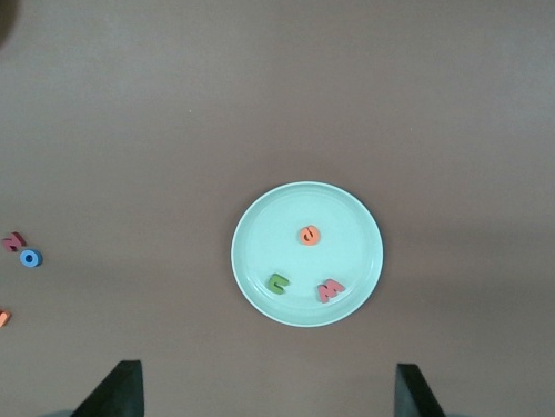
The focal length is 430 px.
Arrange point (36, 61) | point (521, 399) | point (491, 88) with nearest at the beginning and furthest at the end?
point (491, 88)
point (36, 61)
point (521, 399)

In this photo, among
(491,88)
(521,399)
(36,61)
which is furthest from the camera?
(521,399)

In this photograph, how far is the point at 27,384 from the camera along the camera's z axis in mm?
660

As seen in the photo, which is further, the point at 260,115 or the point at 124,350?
the point at 124,350

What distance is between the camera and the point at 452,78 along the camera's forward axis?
0.527 m

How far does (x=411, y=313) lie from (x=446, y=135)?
248mm

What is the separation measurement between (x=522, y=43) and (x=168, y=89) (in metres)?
0.446

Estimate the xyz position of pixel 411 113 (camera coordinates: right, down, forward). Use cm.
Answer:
(17.1, -12.0, 54.0)

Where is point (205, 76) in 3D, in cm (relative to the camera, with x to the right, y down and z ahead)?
(-9.0, -16.7, 55.1)

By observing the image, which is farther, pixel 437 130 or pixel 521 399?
pixel 521 399

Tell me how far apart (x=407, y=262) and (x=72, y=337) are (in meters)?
0.495

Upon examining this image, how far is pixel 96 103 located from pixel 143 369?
382 mm

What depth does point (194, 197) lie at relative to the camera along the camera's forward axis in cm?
58.3

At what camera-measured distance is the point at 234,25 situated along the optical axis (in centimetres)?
53.6

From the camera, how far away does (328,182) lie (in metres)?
0.565

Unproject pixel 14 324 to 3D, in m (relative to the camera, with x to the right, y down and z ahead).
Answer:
(-0.383, 0.169, 0.641)

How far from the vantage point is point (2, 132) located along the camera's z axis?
0.586 m

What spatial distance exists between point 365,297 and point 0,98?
545 mm

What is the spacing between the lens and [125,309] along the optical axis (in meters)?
0.623

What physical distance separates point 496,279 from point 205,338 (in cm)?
41.8

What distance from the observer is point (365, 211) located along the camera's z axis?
545 millimetres

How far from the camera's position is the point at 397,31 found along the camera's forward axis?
20.56 inches

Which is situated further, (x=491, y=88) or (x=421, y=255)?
(x=421, y=255)
